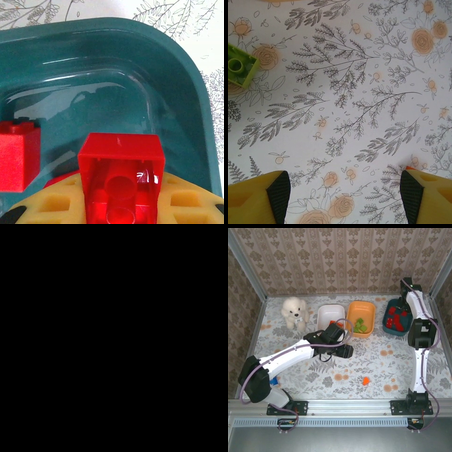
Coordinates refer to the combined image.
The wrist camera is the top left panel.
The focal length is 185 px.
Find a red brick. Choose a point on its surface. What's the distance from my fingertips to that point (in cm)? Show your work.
Where the fingertips would meet: pixel (119, 183), depth ~ 9.3 cm
Red brick: pixel (121, 160), depth ~ 6.6 cm
Forward = object depth - fingertip depth = 6.6 - 9.3 = -2.7 cm
Right of the fingertips ~ 0.0 cm
Down from the fingertips ~ -1.9 cm
Distance = sqrt(forward**2 + right**2 + down**2) = sqrt((-2.7)**2 + 0.0**2 + (-1.9)**2) = 3.3 cm
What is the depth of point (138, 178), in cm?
7.0
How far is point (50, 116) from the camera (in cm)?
14.7
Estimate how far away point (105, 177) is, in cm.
6.8
